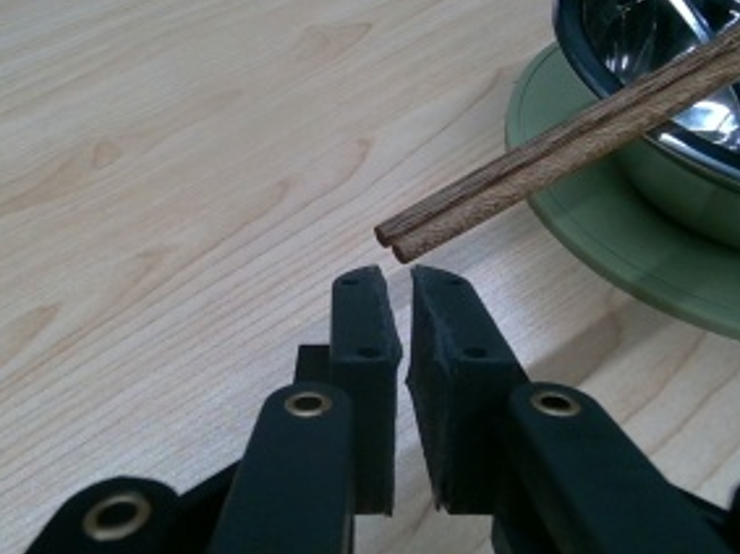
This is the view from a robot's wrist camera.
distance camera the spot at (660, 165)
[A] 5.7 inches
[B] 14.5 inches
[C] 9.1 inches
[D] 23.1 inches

A

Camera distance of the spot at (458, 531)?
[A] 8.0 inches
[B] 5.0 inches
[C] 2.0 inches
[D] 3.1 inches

B

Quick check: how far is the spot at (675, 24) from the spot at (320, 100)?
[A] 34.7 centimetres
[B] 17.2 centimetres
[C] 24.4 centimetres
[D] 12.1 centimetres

D

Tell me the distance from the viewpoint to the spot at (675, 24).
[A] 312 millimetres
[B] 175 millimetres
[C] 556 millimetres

B

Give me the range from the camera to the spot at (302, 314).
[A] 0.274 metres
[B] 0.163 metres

B

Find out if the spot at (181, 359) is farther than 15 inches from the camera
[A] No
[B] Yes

A

